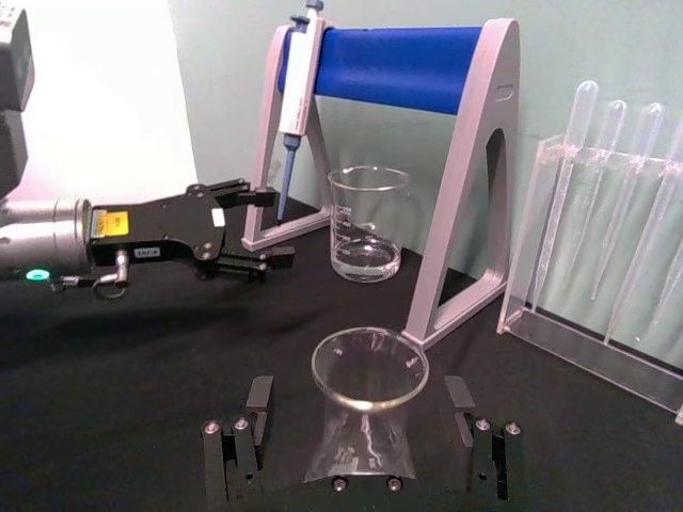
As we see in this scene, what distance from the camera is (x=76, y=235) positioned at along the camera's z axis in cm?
29.1

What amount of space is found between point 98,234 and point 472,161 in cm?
28.8

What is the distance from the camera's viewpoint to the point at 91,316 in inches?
16.92

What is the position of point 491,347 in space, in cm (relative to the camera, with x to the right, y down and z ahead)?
(14.3, 8.5, 39.3)

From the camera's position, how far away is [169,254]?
0.322m

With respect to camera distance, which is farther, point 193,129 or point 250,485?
point 193,129

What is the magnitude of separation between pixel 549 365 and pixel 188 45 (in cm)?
90.6

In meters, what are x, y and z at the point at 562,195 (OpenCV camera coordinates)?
(0.190, -0.051, 0.353)

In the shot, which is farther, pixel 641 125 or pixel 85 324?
pixel 85 324

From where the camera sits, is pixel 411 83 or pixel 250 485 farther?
pixel 411 83

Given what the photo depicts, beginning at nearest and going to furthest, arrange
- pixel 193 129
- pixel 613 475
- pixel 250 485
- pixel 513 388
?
1. pixel 250 485
2. pixel 613 475
3. pixel 513 388
4. pixel 193 129

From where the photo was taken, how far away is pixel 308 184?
707mm

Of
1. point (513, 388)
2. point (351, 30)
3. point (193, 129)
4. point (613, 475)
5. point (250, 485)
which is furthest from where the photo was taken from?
point (193, 129)

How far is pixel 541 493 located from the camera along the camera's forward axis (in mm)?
266

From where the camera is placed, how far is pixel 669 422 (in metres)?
0.314

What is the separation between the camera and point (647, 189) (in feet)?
1.140

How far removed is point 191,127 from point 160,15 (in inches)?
9.40

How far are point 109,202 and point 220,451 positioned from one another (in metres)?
1.000

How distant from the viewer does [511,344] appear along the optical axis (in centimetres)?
39.6

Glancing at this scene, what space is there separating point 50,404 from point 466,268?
1.443 ft

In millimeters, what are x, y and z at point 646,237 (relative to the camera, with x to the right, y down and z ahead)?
(262, -16, 355)

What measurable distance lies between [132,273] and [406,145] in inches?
14.67

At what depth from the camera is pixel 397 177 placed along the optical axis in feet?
1.634
